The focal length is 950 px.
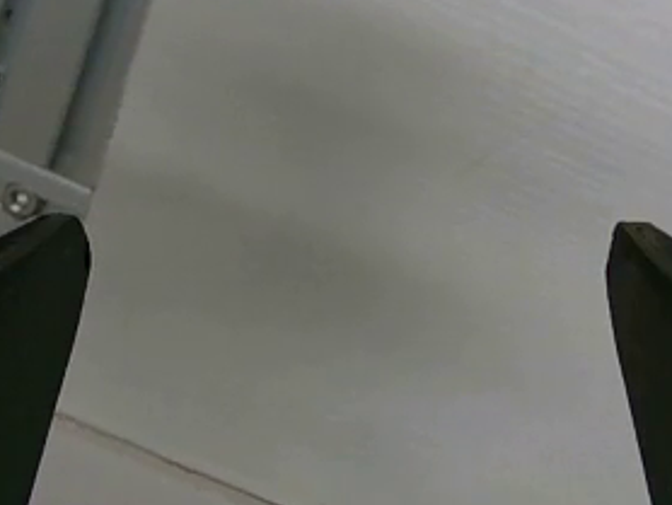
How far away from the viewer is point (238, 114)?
0.917 feet

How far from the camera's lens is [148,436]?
1.100 ft

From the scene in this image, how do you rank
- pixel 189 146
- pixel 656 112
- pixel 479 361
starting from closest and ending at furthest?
pixel 656 112 → pixel 189 146 → pixel 479 361

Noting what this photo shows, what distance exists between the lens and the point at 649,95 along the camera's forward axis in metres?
0.26

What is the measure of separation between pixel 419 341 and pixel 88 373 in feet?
0.37

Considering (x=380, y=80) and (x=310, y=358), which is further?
(x=310, y=358)

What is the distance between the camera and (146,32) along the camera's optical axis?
0.894 feet

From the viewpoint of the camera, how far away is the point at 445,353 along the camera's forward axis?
306 millimetres

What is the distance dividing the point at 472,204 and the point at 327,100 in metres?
0.05

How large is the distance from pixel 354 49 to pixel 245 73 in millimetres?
33

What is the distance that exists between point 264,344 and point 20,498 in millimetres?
182

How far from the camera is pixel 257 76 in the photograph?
273mm

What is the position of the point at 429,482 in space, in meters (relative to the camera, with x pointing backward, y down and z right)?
(-0.329, 0.076, 0.032)

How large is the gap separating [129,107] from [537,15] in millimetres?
123

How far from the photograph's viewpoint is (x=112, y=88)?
0.949 ft

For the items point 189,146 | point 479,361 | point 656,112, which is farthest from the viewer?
point 479,361

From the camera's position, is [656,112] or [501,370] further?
[501,370]

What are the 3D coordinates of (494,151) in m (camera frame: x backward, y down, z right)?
(-0.274, -0.030, 0.046)

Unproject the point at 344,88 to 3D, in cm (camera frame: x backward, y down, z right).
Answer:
(-27.1, -4.8, 0.3)

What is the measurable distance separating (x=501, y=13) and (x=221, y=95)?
0.278ft

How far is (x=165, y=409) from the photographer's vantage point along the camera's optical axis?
12.98 inches

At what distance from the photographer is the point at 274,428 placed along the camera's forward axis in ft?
1.08

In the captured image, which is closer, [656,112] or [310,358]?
[656,112]
